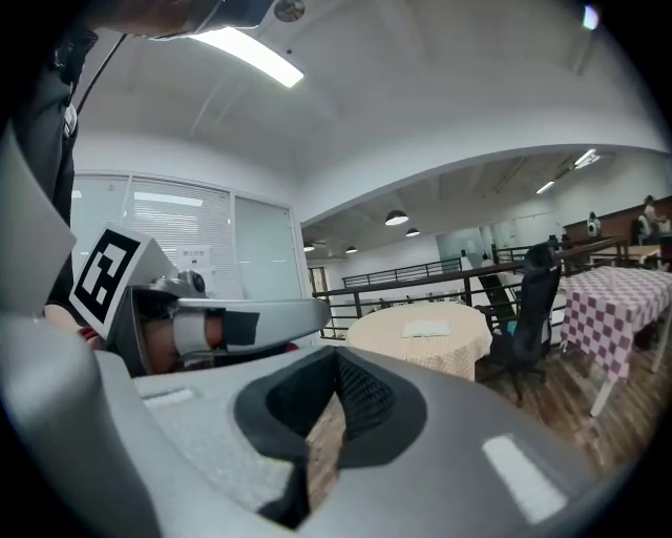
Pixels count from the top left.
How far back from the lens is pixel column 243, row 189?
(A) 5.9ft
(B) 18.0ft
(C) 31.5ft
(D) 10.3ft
A
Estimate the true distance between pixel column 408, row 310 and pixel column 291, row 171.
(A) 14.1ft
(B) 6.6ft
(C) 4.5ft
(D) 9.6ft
D
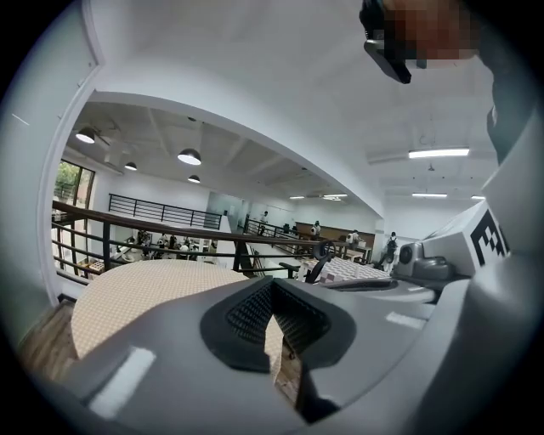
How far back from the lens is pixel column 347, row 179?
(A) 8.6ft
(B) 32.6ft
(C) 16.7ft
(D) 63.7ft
A
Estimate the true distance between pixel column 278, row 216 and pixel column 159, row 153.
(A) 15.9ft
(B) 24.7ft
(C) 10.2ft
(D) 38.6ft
B
